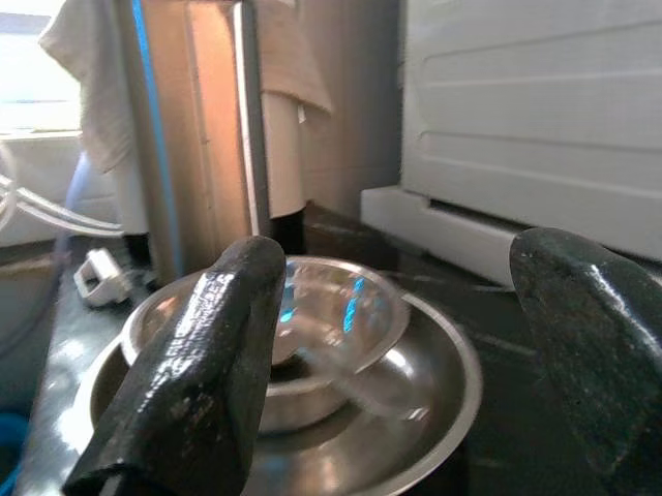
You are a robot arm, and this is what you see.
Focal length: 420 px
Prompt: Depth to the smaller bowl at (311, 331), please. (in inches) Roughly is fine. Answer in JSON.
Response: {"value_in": 10}

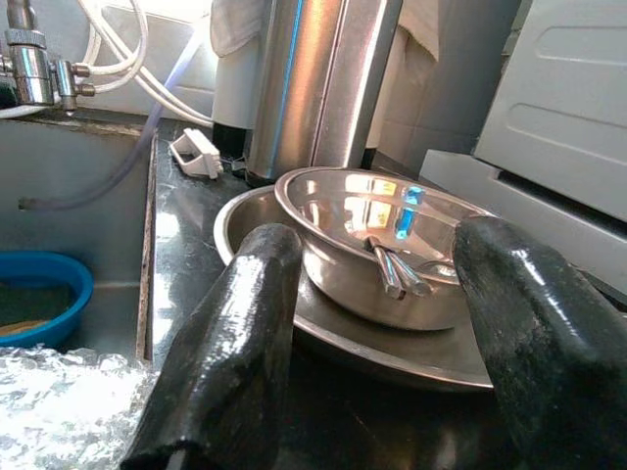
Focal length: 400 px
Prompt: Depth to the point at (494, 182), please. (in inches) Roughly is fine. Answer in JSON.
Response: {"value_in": 19}

